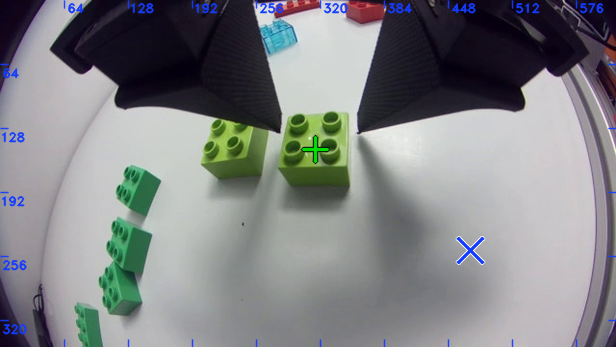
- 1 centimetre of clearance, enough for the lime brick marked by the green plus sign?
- no
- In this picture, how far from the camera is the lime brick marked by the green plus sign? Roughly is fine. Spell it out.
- nine centimetres
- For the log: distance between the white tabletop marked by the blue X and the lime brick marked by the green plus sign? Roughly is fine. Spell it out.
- nine centimetres
